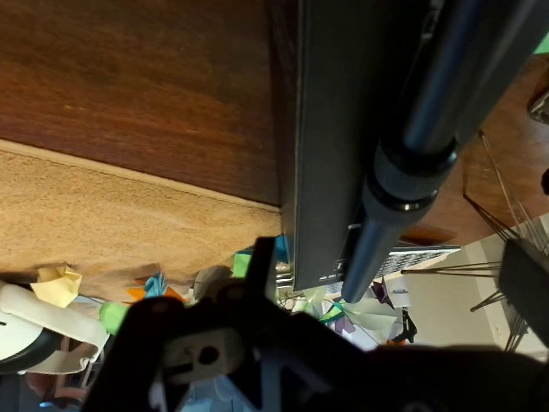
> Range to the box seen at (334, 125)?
Depth: 159 millimeters.
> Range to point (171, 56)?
Depth: 220 millimeters.
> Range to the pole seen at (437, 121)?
Depth: 135 millimeters.
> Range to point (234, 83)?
Depth: 242 millimeters.
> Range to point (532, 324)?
Depth: 131 millimeters.
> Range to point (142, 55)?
Depth: 217 millimeters.
